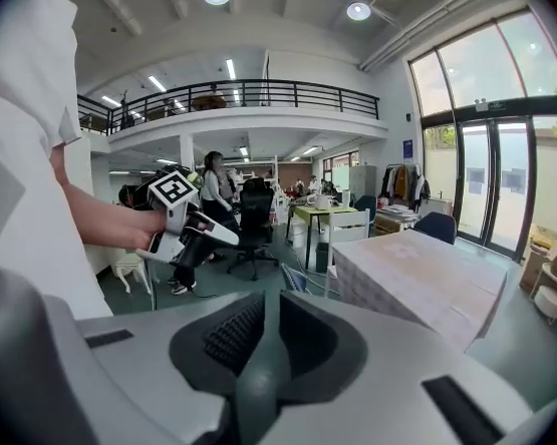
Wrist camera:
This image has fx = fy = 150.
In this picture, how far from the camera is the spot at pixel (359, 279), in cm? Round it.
56
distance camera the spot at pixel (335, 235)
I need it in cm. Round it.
109
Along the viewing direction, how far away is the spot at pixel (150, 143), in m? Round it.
2.95
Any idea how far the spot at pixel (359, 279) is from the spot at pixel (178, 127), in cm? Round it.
410
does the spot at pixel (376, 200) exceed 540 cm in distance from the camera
nope
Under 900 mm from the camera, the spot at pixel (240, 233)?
nope
